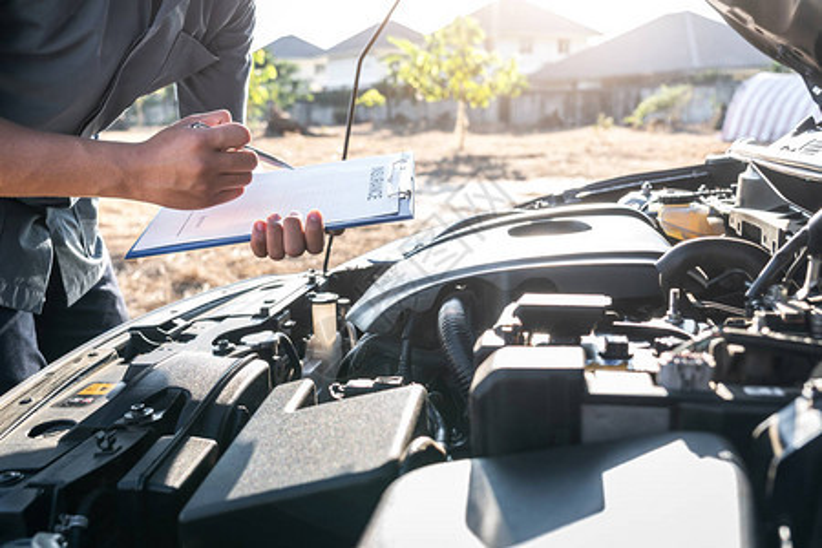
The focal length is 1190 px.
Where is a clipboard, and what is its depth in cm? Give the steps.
Location: (287, 196)
Endpoints: (126, 254), (411, 178)
Size in pixels = √((411 - 126)² + (254 - 178)²) = 295 px
True size ≈ 29.6 cm
Distance from the camera = focal length · true size / size in pixels = 1190 · 29.6 / 295 = 119.4 cm
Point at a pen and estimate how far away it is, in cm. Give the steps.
Location: (254, 150)
Endpoints: (194, 123), (293, 168)
Size in pixels = √((293 - 194)² + (168 - 123)²) = 109 px
True size ≈ 11.3 cm
Distance from the camera = focal length · true size / size in pixels = 1190 · 11.3 / 109 = 123.4 cm
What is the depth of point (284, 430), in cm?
109.7
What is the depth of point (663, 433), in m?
1.055
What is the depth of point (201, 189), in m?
1.161
